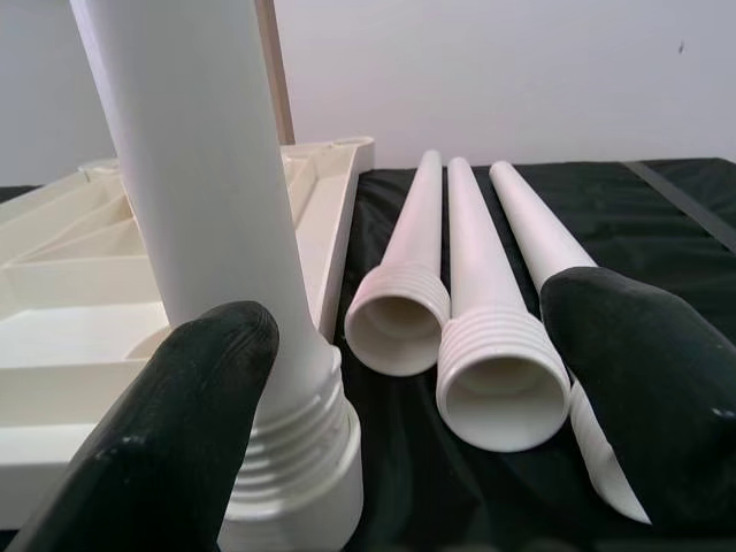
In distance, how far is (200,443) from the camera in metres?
0.064

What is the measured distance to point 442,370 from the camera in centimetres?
18.1

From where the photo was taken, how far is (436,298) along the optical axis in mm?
219

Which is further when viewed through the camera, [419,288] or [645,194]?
[645,194]

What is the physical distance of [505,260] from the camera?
27.6 cm

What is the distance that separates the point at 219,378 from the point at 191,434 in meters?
0.010

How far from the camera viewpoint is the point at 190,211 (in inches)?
3.92

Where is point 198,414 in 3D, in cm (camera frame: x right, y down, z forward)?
(-2.4, 2.0, 6.4)

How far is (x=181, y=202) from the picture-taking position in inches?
3.90

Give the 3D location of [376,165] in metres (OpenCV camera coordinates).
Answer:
(0.009, -0.147, 0.647)

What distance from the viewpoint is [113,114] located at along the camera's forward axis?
3.76 inches

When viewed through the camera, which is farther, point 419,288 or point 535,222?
point 535,222

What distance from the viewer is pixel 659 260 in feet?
1.104

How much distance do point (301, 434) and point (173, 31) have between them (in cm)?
9.9

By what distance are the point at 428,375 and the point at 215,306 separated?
0.146 meters

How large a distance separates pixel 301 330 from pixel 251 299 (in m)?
0.020

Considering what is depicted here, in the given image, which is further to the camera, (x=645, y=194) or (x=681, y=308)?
(x=645, y=194)

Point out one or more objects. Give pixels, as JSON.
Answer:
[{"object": "loose legs", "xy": [482, 380]}]
